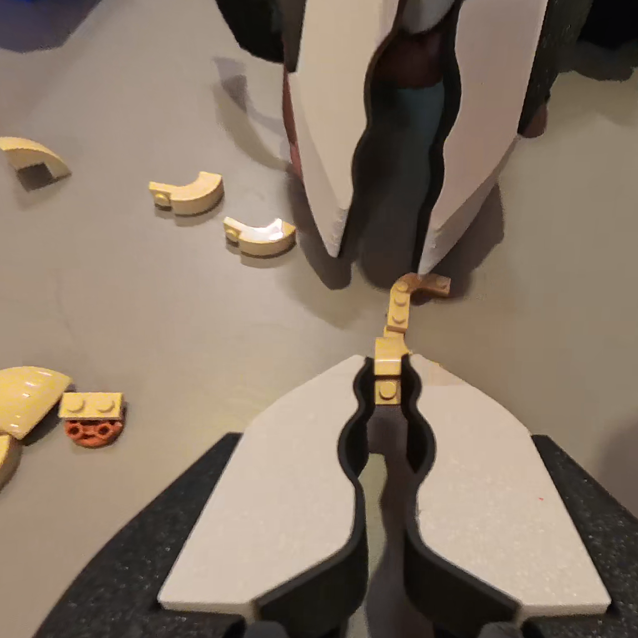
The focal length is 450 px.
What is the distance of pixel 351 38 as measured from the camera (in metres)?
0.150

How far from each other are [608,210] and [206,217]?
0.193 m

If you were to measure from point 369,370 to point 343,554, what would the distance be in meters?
0.059

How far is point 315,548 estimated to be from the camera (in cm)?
6.6

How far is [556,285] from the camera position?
0.638 ft

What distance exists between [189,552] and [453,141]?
0.142 metres

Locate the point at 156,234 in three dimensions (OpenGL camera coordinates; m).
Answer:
(-0.059, 0.029, -0.189)

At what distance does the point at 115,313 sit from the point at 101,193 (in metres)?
0.052

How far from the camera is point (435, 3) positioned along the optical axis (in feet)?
0.569

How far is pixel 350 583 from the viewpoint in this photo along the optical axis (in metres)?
0.066

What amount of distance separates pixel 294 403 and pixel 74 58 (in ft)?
0.661

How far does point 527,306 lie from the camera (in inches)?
7.37

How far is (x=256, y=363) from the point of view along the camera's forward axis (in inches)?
6.49

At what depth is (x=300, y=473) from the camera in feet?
0.269

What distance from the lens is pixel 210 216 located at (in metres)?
0.196

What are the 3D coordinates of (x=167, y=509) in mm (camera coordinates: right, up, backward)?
(-26, -33, -77)

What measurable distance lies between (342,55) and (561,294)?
0.127 m

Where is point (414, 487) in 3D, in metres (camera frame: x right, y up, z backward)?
(0.033, -0.059, -0.145)
